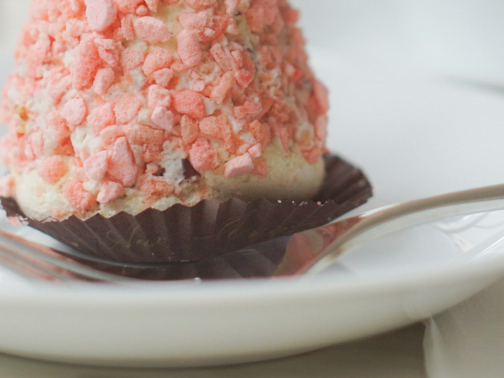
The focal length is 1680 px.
Query: How far is the fluted paper liner at x=206, y=221 to the dessert at x=159, y=70? Give it in cm. Answer in a sentence.
Result: Between the fluted paper liner at x=206, y=221 and the dessert at x=159, y=70, the distance is 2.2 centimetres.
Query: How far is point x=140, y=105 to point x=78, y=231? Give it in cm. Answer in a sentence.
Result: Between point x=140, y=105 and point x=78, y=231, the distance is 1.9 centimetres.
Query: How far is point x=231, y=58 to point x=303, y=259? Give it in cm. Answer in a sentence.
Result: Between point x=231, y=58 and point x=303, y=259, the distance is 3.1 centimetres.
